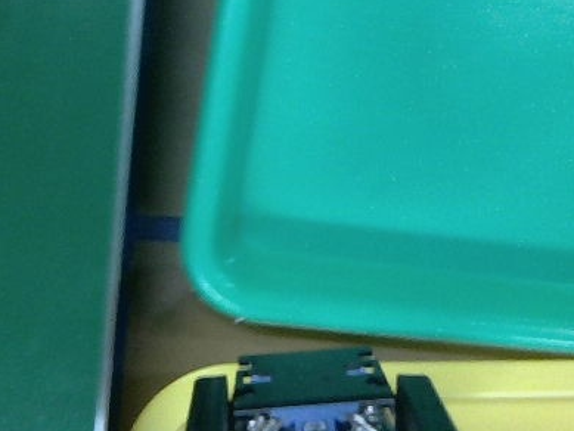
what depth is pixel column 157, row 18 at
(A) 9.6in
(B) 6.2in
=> (A) 9.6in
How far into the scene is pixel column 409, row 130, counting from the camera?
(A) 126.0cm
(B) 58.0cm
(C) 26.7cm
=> (C) 26.7cm
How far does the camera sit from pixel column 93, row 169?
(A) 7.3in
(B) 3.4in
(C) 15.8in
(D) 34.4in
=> (A) 7.3in
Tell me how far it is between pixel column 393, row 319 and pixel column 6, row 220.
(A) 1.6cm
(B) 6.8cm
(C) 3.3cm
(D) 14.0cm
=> (D) 14.0cm
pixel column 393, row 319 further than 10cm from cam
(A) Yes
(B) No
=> (A) Yes
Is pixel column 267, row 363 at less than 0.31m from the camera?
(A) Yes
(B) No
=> (A) Yes
